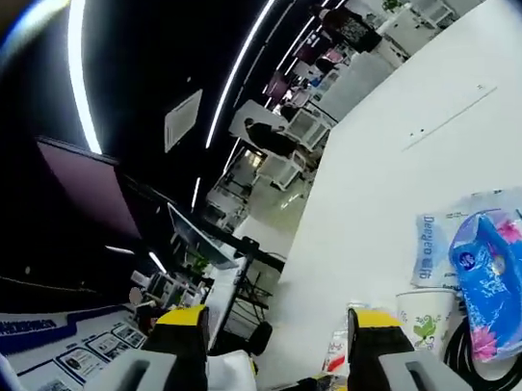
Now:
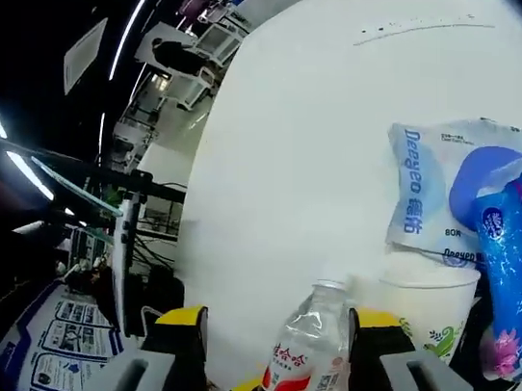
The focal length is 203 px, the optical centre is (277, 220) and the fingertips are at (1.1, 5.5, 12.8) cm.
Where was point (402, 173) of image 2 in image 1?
[419, 244]
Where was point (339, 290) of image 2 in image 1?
[362, 307]
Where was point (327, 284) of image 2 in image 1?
[357, 305]
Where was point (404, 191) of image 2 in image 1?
[419, 254]
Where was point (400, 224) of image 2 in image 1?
[417, 274]
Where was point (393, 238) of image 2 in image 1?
[412, 282]
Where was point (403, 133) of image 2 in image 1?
[422, 219]
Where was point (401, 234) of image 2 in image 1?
[417, 279]
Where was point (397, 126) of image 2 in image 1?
[419, 216]
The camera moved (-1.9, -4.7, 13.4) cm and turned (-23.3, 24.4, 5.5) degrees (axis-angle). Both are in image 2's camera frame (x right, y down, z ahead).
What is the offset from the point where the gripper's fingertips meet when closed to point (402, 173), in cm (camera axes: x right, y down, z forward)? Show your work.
Same point in image 1: (419, 244)
Lens distortion: too large to triangulate
Depth ≈ 13.3 cm
Right of the camera ≈ 9.7 cm
Down from the camera ≈ -3.6 cm
From the fingertips = (right, down, depth) − fingertips = (9.7, -3.6, 13.3) − (1.1, 5.5, 12.8) = (8.6, -9.1, 0.5) cm
Between the fingers? no
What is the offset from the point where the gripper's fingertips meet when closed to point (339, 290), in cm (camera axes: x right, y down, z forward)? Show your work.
Same point in image 1: (362, 307)
Lens distortion: too large to triangulate
Depth ≈ 13.9 cm
Right of the camera ≈ 4.6 cm
Down from the camera ≈ 5.1 cm
From the fingertips = (right, down, depth) − fingertips = (4.6, 5.1, 13.9) − (1.1, 5.5, 12.8) = (3.5, -0.4, 1.1) cm
Between the fingers? maybe
